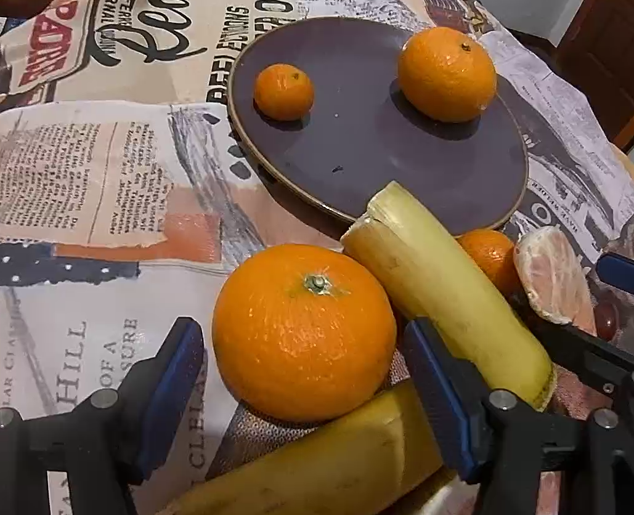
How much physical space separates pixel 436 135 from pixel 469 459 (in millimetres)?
205

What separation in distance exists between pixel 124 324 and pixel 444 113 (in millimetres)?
208

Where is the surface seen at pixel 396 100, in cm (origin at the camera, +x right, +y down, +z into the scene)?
(5.4, -10.4, 23.4)

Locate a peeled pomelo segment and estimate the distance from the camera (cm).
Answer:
[548, 277], 12.2 cm

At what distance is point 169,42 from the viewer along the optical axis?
0.253 m

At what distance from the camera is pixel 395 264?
5.17 inches

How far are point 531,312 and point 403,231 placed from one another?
0.213 ft

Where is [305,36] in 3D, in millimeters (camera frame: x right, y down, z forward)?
(-7, -154, 233)

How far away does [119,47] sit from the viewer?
221 mm

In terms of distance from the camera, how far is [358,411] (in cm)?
11.5

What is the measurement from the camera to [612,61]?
1.356m

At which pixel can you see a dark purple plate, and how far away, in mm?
(366,163), 204 mm

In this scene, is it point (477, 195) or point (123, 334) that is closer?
point (123, 334)

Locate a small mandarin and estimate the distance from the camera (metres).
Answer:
[283, 92], 0.185 metres

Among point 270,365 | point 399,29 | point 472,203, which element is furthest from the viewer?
point 399,29

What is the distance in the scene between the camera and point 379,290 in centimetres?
12.9

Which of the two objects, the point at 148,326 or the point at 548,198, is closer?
the point at 148,326

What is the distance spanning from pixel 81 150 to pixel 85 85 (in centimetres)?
6.0

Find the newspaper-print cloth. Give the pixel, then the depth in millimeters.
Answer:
(58,200), 149 millimeters

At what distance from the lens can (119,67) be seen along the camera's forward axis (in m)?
0.206

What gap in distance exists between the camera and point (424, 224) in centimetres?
13.5
